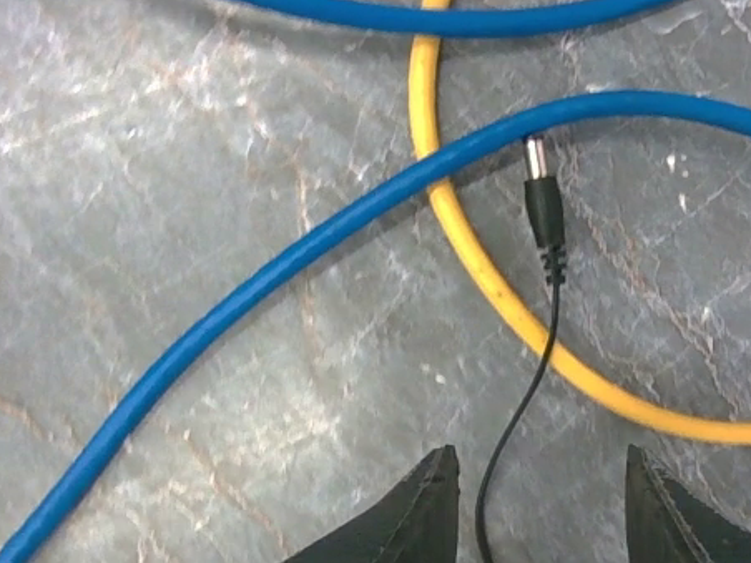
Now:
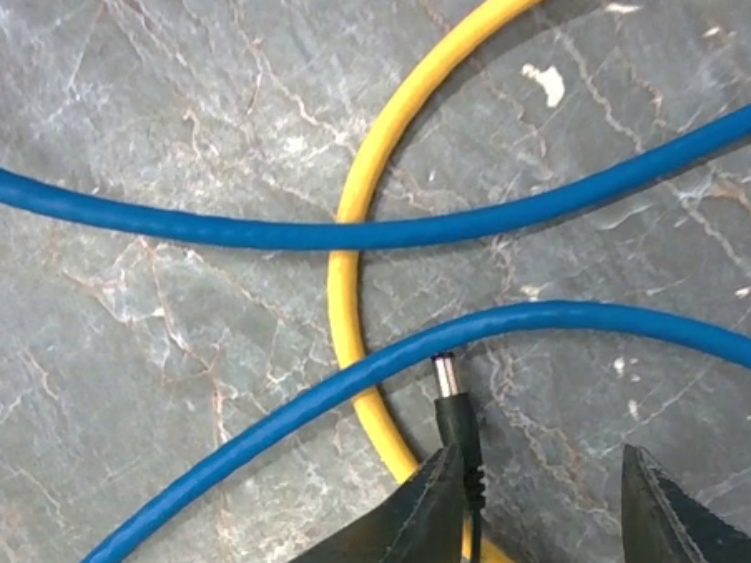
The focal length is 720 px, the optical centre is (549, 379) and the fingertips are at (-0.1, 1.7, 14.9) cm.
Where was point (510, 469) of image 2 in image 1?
[575, 256]
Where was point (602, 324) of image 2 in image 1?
[669, 111]
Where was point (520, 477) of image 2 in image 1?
[583, 264]
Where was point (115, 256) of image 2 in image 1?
[195, 42]
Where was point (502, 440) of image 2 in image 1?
[570, 228]
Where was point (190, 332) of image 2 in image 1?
[273, 122]
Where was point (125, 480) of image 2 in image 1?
[210, 269]
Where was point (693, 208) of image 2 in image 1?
[737, 17]
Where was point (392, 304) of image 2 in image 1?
[469, 99]
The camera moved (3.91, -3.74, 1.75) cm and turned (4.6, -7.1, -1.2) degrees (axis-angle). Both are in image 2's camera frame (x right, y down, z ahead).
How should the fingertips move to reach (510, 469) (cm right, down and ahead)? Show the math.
Same point in image 1: (575, 256)
Lens distortion: small
Corrected for the turn = (575, 256) rotated by (-4.6, 7.1, 1.2) degrees = (666, 315)
Shift in x = 666 - 510 = 156 px
Pixels from centre = 666 - 549 = 117 px
Depth = (focal length * move right - pixels from centre * move ahead) / shift = (720 * 3.91 - 117 * 1.75) / 156 = (2815.2 - 204.75) / 156 = 2610.45 / 156 = 16.7 cm
Right of the camera = (x - centre x) * depth / focal length = (510 - 549) * 16.7 / 720 = -0.9 cm
Down from the camera = (y - centre y) * depth / focal length = (469 - 379) * 16.7 / 720 = 2.1 cm
From the fingertips = (right, down, depth) - fingertips = (-0.9, 2.1, 16.7) - (-0.1, 1.7, 14.9) = (-0.8, 0.4, 1.8) cm
Between the fingers? maybe
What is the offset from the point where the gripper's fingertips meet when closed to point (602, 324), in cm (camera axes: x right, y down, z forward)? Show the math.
Same point in image 1: (669, 111)
Lens distortion: small
Corrected for the turn = (669, 111) rotated by (-4.6, 7.1, 1.2) degrees = (764, 172)
Shift in x = 764 - 602 = 162 px
Pixels from centre = 764 - 549 = 215 px
Depth = (focal length * move right - pixels from centre * move ahead) / shift = (720 * 3.91 - 215 * 1.75) / 162 = (2815.2 - 376.25) / 162 = 2438.95 / 162 = 15.1 cm
Right of the camera = (x - centre x) * depth / focal length = (602 - 549) * 15.1 / 720 = 1.1 cm
Down from the camera = (y - centre y) * depth / focal length = (324 - 379) * 15.1 / 720 = -1.2 cm
From the fingertips = (right, down, depth) - fingertips = (1.1, -1.2, 15.1) - (-0.1, 1.7, 14.9) = (1.2, -2.9, 0.2) cm
Between the fingers? no
